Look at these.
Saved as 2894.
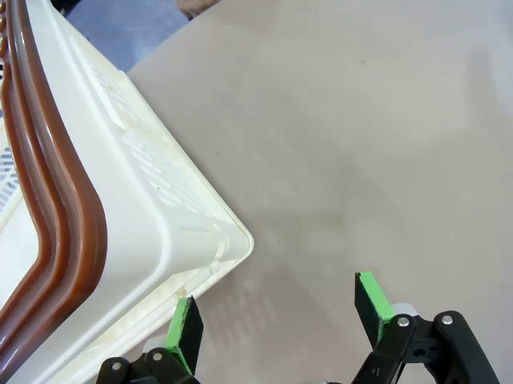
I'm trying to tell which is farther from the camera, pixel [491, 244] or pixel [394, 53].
Pixel [394, 53]
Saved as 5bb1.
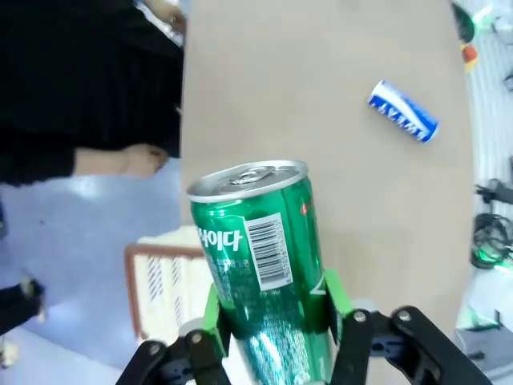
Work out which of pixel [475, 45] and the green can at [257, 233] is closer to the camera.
The green can at [257, 233]
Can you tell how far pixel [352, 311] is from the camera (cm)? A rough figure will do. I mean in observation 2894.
Around 23 centimetres
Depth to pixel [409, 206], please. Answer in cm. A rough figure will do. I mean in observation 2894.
Around 23 centimetres
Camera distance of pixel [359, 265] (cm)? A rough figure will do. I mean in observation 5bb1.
Around 51 centimetres
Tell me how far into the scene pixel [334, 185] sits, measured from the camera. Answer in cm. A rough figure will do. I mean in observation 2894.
Around 24 centimetres
